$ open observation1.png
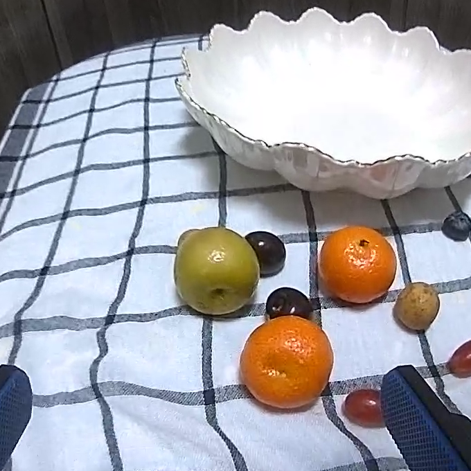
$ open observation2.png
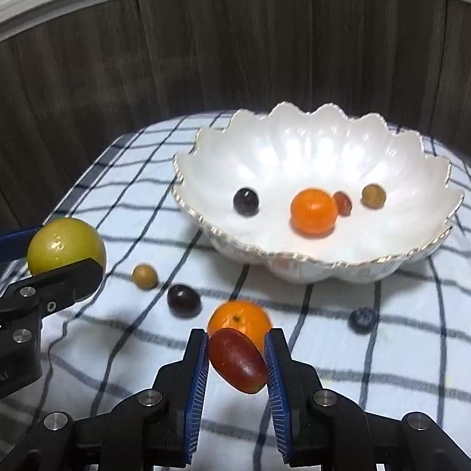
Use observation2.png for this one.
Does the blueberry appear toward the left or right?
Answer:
right
